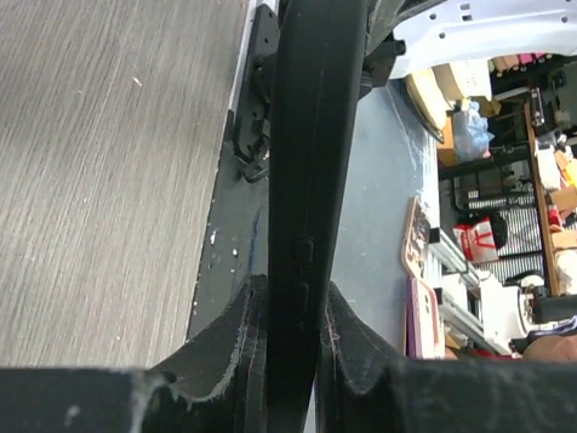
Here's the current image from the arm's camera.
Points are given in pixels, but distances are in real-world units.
straight-line distance point x=336, y=294 to point x=329, y=300: 6 millimeters
measured depth of point x=182, y=26: 428 millimeters
distance camera to point x=204, y=353: 83 millimeters
point x=336, y=294 vs point x=218, y=30 closest: point x=336, y=294
depth at point x=329, y=300: 115 millimeters
further back: point x=61, y=217 or point x=308, y=289: point x=61, y=217
distance point x=218, y=30 to point x=204, y=353: 442 millimeters
3D distance between point x=61, y=217 and point x=182, y=26: 219 millimeters
